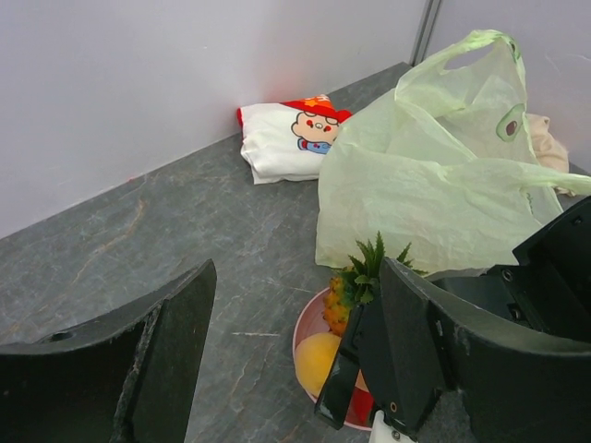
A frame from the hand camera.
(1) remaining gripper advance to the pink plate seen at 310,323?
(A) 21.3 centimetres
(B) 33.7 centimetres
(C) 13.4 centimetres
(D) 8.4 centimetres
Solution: (C) 13.4 centimetres
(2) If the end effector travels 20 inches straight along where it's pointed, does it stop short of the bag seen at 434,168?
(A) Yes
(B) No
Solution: (B) No
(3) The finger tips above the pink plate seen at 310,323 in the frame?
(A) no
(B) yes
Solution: (B) yes
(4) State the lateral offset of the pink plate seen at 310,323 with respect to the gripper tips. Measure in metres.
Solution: Right: 0.016 metres.
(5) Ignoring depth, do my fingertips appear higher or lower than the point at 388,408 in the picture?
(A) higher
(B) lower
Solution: (A) higher
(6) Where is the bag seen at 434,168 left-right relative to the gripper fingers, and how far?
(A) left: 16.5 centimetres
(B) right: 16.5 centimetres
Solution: (B) right: 16.5 centimetres
